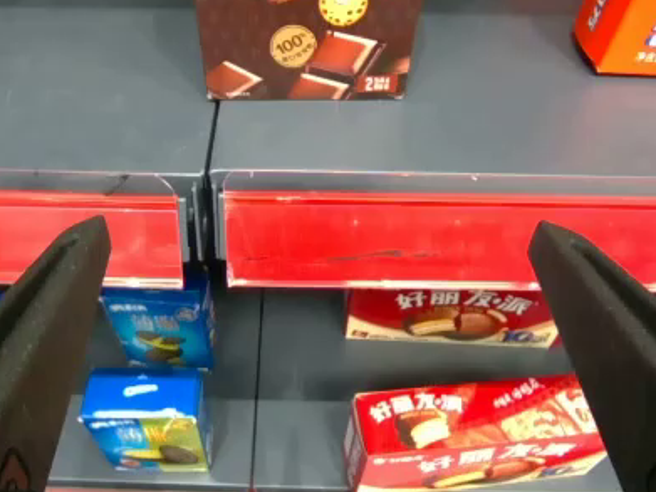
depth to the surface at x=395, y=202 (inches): 8.8
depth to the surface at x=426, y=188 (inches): 9.1
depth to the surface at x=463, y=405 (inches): 19.0
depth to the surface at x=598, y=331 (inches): 4.0
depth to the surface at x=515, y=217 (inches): 9.0
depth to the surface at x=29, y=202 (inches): 8.5
